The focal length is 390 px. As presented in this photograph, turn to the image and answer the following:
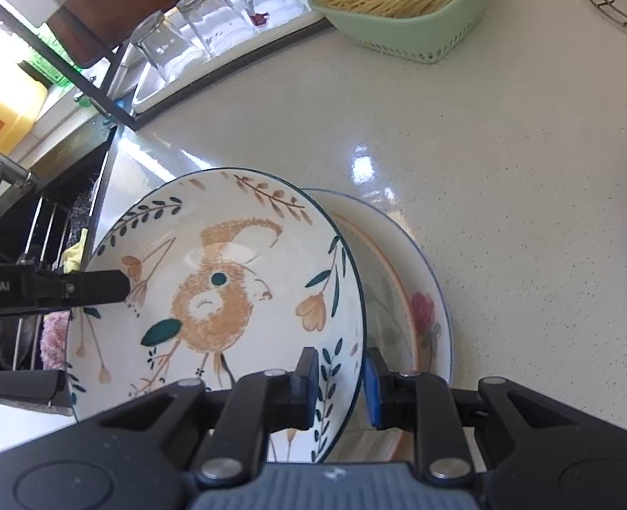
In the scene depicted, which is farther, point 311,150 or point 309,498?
point 311,150

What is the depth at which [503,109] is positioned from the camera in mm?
234

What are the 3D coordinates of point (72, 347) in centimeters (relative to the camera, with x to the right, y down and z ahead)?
(-13.9, 5.2, 18.7)

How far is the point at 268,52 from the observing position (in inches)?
14.38

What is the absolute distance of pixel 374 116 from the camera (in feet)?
0.913

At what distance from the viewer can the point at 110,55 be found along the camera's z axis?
40.0 centimetres

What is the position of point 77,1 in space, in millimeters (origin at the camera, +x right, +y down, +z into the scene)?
(-285, -300, 324)

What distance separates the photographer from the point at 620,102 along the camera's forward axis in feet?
0.641

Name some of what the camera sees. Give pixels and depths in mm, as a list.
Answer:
- plate (211, 301): 202 mm
- red flower (415, 306): 180 mm

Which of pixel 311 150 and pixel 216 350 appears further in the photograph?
pixel 311 150

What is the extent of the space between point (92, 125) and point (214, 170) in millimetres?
483

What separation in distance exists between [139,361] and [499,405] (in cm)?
18.9

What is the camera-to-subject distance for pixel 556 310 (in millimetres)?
177

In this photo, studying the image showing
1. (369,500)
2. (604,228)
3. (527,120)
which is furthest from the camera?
(527,120)

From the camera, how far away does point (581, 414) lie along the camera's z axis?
61mm

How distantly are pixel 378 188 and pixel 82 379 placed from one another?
0.218m

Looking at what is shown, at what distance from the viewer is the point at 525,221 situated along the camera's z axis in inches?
7.95

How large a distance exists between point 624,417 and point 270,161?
29.9 centimetres
